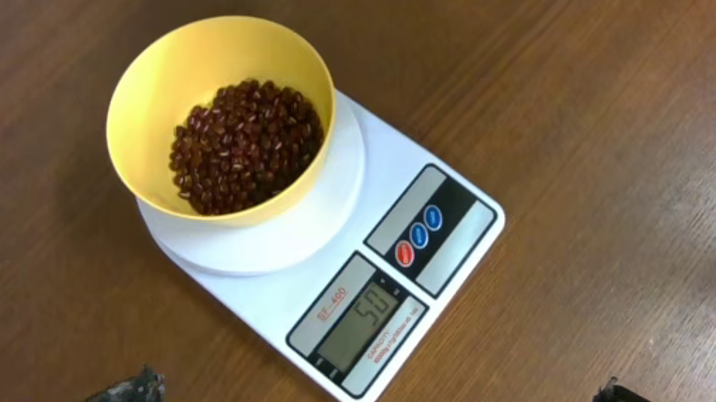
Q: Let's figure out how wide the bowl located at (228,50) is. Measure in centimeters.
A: It measures about 11.6 cm.
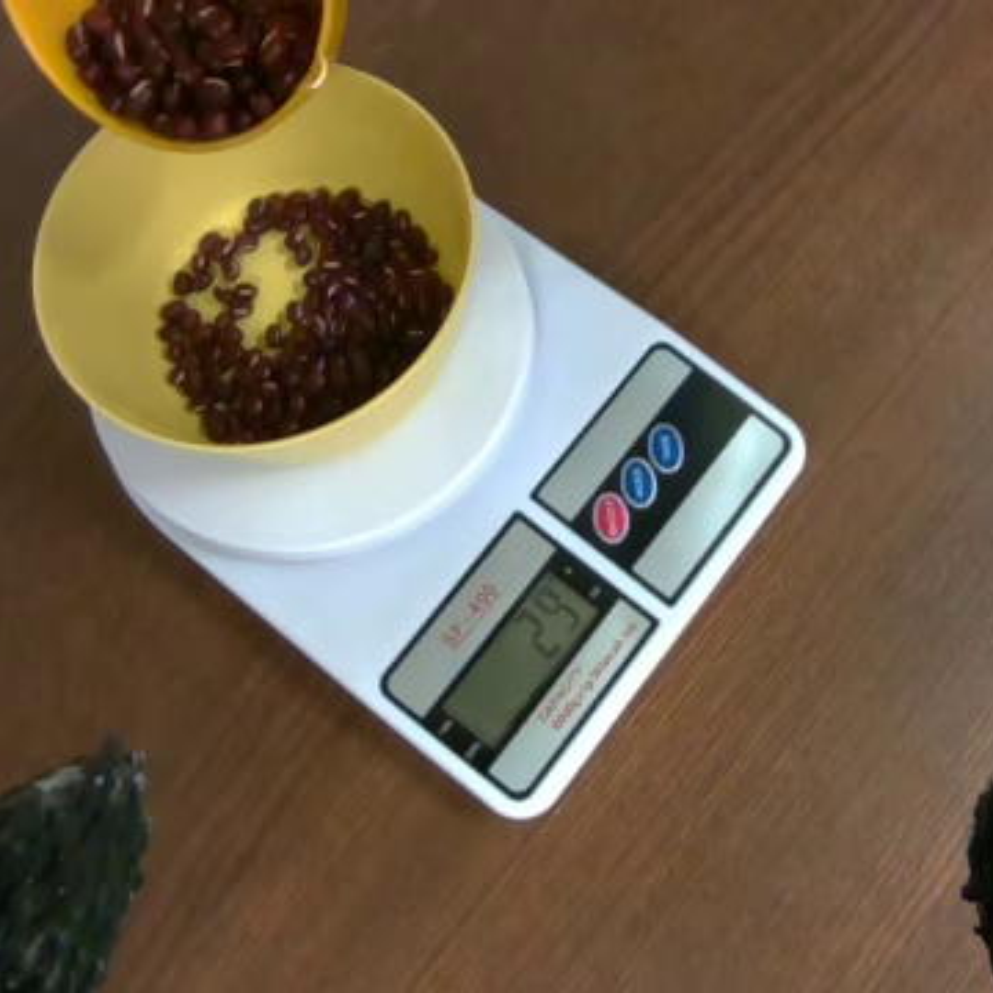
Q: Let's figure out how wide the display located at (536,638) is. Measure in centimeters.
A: It measures about 2.1 cm.
